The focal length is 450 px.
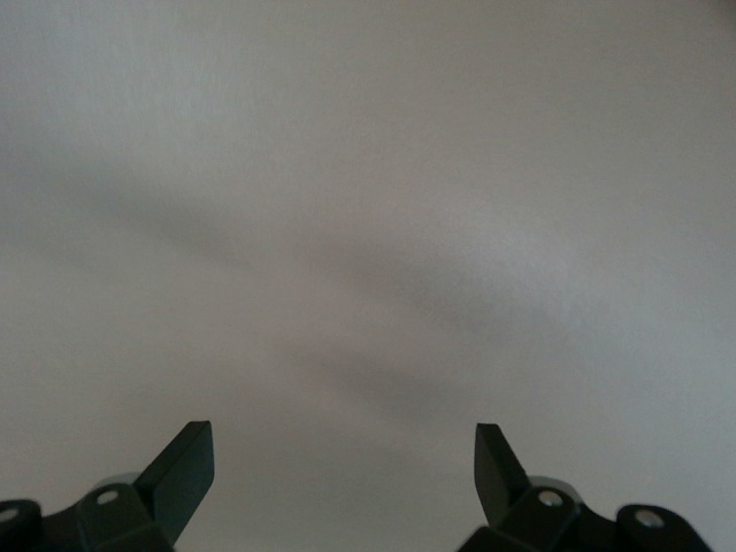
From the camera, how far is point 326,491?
0.358m

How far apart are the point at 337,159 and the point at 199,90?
3.80 inches

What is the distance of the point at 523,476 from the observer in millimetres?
118

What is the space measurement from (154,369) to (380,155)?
219 mm

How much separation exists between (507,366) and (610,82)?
0.732 ft

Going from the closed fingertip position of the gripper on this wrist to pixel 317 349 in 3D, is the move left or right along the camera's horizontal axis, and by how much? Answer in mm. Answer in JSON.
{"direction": "left", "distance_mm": 29}

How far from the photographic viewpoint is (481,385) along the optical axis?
0.357 metres

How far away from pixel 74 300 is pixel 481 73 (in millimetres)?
316

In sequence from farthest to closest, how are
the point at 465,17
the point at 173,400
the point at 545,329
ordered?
the point at 545,329
the point at 173,400
the point at 465,17

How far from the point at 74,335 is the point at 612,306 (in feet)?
1.320

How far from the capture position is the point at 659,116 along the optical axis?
32.8 centimetres

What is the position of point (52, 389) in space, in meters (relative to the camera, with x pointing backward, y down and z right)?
(-0.308, 0.076, -0.223)

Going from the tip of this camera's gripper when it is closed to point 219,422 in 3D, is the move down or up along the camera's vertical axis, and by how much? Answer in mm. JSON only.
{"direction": "down", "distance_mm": 44}

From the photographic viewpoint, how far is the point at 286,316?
0.321 m

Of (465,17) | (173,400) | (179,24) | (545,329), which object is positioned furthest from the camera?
(545,329)

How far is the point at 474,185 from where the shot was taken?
0.319 meters

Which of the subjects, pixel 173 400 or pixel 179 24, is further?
pixel 173 400

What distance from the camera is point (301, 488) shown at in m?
0.354

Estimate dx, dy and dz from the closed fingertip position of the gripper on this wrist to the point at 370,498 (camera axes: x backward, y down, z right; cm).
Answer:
(-20.1, 11.7, 1.0)

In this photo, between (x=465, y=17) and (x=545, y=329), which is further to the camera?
(x=545, y=329)

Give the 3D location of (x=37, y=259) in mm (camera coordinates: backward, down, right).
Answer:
(-288, -14, -218)

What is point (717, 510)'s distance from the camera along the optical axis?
0.426 metres

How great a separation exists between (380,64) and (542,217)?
0.524 ft

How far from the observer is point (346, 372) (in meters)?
0.337

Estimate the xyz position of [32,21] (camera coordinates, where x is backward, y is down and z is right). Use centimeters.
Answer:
(-26.0, -15.2, -19.8)

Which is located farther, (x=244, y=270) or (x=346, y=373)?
(x=346, y=373)

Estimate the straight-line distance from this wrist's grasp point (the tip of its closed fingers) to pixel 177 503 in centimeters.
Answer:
6.0
